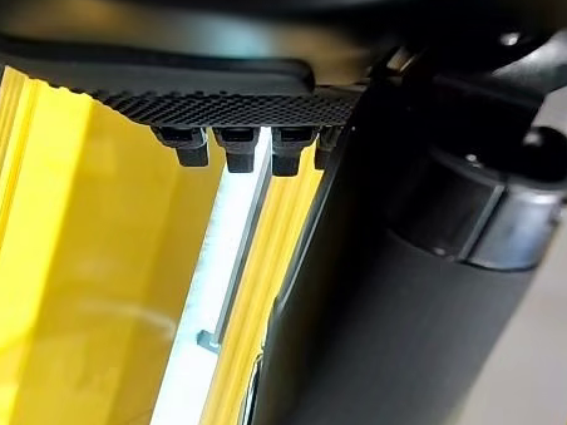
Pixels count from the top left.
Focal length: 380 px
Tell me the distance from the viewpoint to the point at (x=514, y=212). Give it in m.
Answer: 0.053 m
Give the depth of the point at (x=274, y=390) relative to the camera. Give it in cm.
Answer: 8.0 cm
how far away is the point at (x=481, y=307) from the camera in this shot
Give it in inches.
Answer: 2.4 in
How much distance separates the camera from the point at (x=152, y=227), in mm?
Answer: 679 mm
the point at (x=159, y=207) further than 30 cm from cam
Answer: Yes
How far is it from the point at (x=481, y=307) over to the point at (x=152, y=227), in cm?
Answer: 67.5 cm
